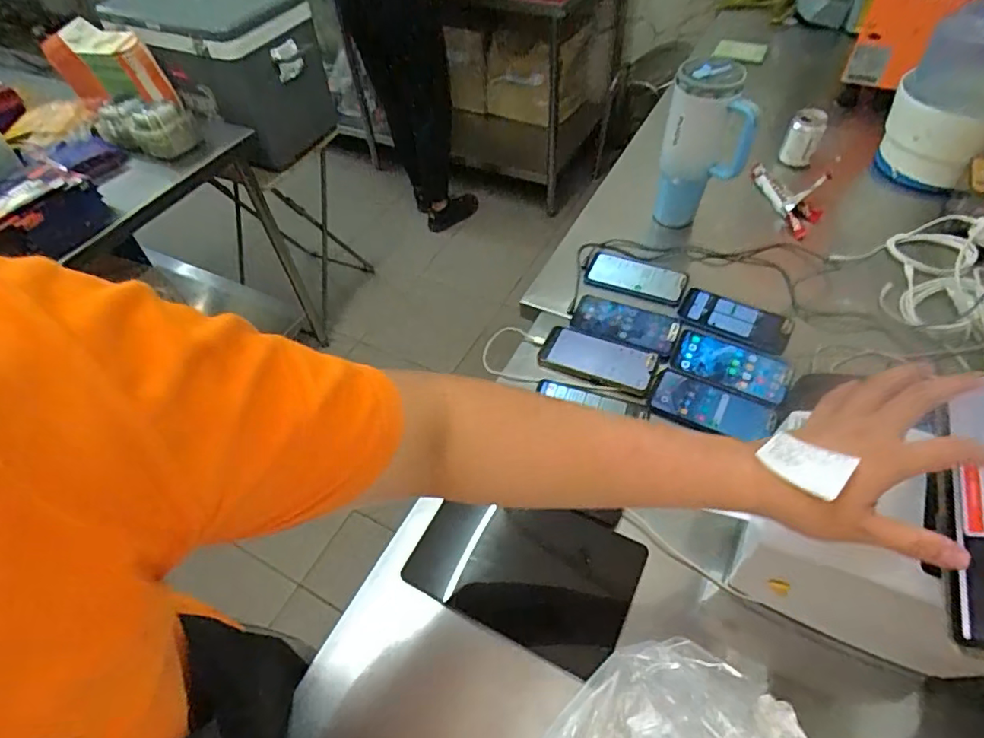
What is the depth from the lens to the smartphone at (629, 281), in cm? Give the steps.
Opposite edges: (588, 264), (685, 290)
Actual size parallel to the image plane ≈ 16.8 cm
Apparent size = √((685 − 588)² + (290 − 264)²) = 100 px
Focal length ≈ 550 px
Distance from the camera = focal length × actual size / apparent size = 550 × 16.8 / 100 = 92.4 cm
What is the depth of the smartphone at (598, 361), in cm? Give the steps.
Opposite edges: (541, 346), (653, 380)
Actual size parallel to the image plane ≈ 17.4 cm
Apparent size = √((653 − 541)² + (380 − 346)²) = 117 px
Distance from the camera = focal length × actual size / apparent size = 550 × 17.4 / 117 = 81.8 cm
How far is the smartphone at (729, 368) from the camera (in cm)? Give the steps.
Opposite edges: (675, 346), (787, 387)
Actual size parallel to the image plane ≈ 17.2 cm
Apparent size = √((787 − 675)² + (387 − 346)²) = 119 px
Distance from the camera = focal length × actual size / apparent size = 550 × 17.2 / 119 = 79.5 cm
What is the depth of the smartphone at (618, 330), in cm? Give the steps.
Opposite edges: (576, 307), (677, 339)
Actual size parallel to the image plane ≈ 16.6 cm
Apparent size = √((677 − 576)² + (339 − 307)²) = 106 px
Distance from the camera = focal length × actual size / apparent size = 550 × 16.6 / 106 = 86.1 cm
